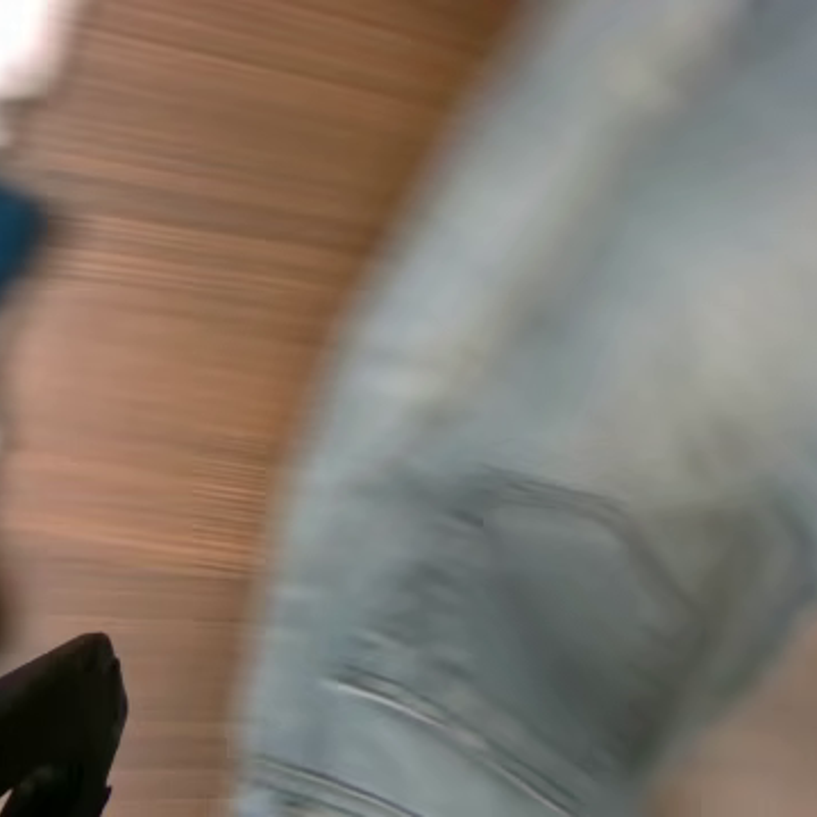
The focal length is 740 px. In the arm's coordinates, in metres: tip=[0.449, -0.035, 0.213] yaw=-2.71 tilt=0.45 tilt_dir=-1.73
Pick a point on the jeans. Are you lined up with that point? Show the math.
Jeans: at (616, 457)
Where the gripper would land: (345, 444)
Offset right in the image ≈ 0.125 m
Offset up in the image ≈ -0.009 m
Image right, in the arm's axes = (cos(yaw), sin(yaw)) = (cos(-2.71), sin(-2.71)) = (-0.908, -0.418)
Image up, in the arm's axes = (-sin(yaw), cos(yaw)) = (0.418, -0.908)
Move = offset right × image right + offset up × image up = 0.125 × (-0.908, -0.418) + (-0.009) × (0.418, -0.908) = (-0.117, -0.044) m
Goal = tip + move = (0.449, -0.035) + (-0.117, -0.044) = (0.332, -0.079) m
Distance to move = √((-0.117)² + (-0.044)²) = 0.125 m
Lined up (within 0.02 m)? 0.125 ≥ 0.02, so no
